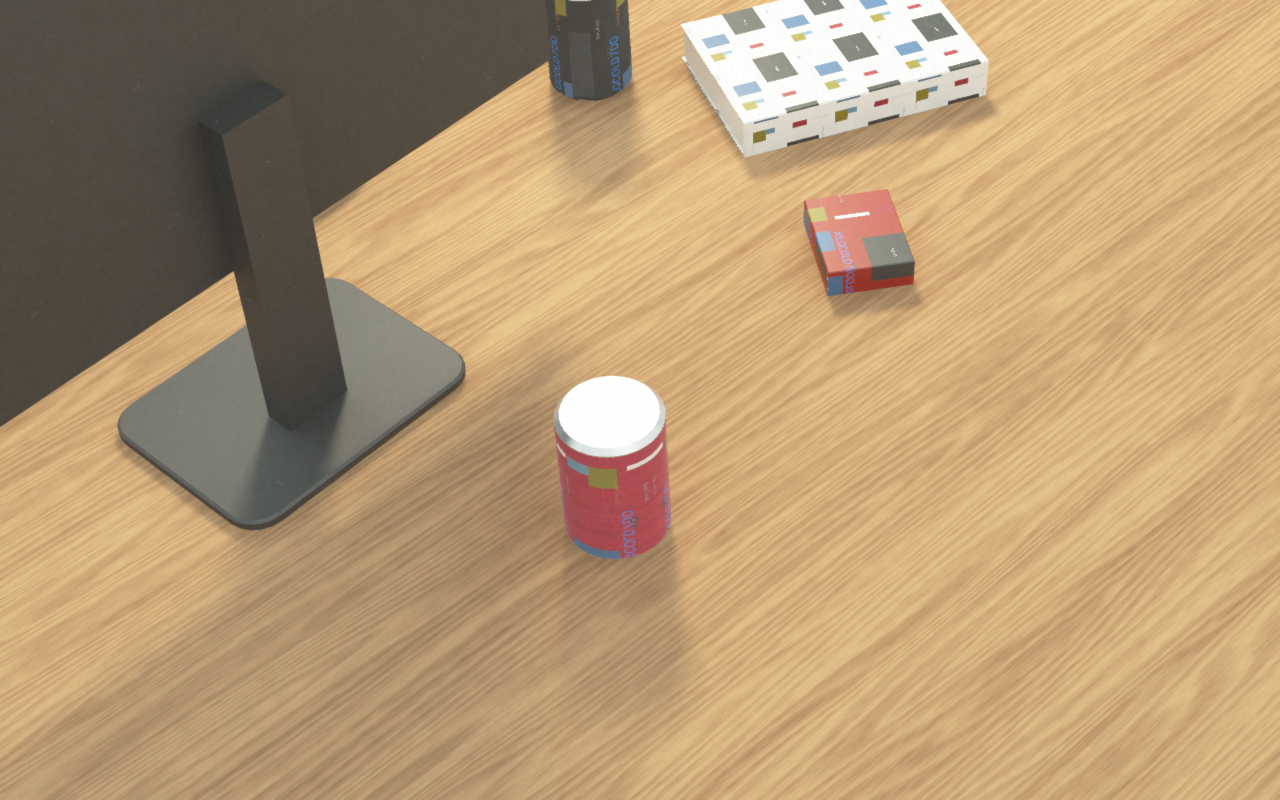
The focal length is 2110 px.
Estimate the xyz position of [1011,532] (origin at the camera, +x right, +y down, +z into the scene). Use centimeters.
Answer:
(25.4, 9.0, 144.2)

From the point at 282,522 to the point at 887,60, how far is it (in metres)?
0.656

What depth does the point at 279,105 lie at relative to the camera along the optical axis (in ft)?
4.474

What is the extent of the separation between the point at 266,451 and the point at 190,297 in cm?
14.5

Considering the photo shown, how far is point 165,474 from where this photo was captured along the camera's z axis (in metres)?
1.514

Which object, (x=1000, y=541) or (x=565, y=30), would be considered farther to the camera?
(x=565, y=30)

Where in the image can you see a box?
[858, 242]

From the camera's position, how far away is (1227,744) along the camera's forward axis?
1.312m

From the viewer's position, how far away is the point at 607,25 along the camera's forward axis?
5.744 feet

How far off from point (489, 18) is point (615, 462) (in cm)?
36.4

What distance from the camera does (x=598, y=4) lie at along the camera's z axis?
173.3 cm

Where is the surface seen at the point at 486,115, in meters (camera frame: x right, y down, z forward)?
(-0.131, -0.242, 1.799)

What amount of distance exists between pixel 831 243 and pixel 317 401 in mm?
411

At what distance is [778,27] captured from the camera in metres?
1.810

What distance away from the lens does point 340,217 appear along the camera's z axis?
1.712 meters

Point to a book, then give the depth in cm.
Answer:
(829, 66), 176.7 cm

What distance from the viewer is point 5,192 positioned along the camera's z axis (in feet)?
4.137

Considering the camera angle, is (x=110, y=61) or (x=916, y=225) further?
(x=916, y=225)

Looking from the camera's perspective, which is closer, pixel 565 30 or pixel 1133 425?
pixel 1133 425
